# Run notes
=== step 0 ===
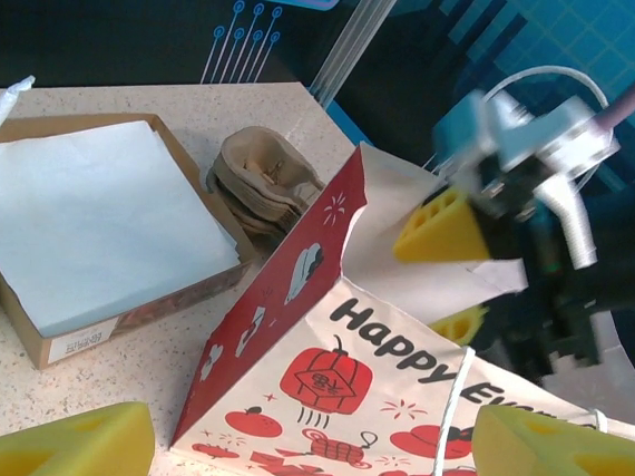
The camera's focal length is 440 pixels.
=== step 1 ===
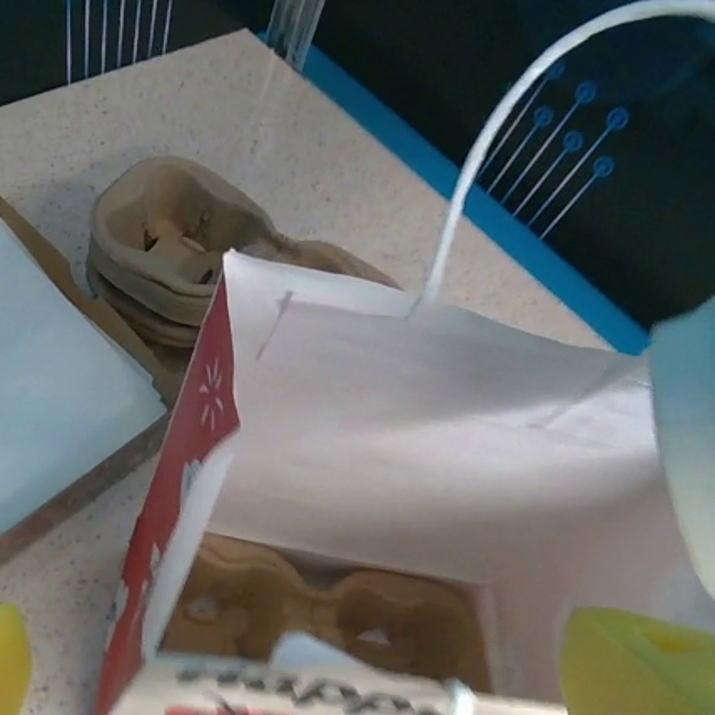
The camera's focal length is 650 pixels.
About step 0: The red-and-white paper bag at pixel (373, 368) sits 0.125 meters from the gripper's fingertips.
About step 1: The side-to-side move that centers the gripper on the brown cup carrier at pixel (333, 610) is 0.023 meters to the right.
